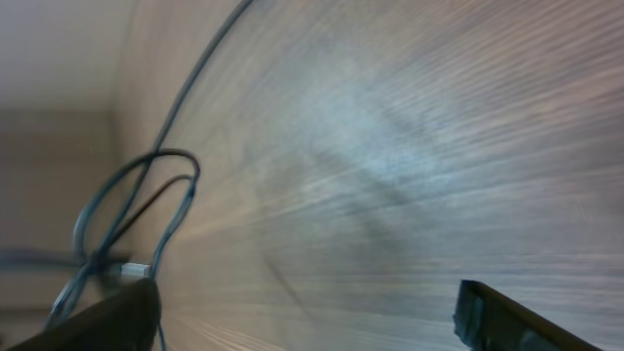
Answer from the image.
[request] For the log: distance between the surface at (305, 56) and the surface at (573, 326) (centimetres)? Digits only.
[reply] 20.8
[request] Tell me if the surface at (555, 66) is farther away than the surface at (305, 56).
[reply] No.
[request] Depth of the surface at (78, 180) from the viewer (centimetres)? Digits only.
[reply] 77.6
[request] How far is the surface at (326, 162) from me, looking through this camera (centimetres)? Digits only.
[reply] 22.9
[request] How much distance separates the camera from the surface at (23, 200) (centimetres)? Digits only.
[reply] 71.3
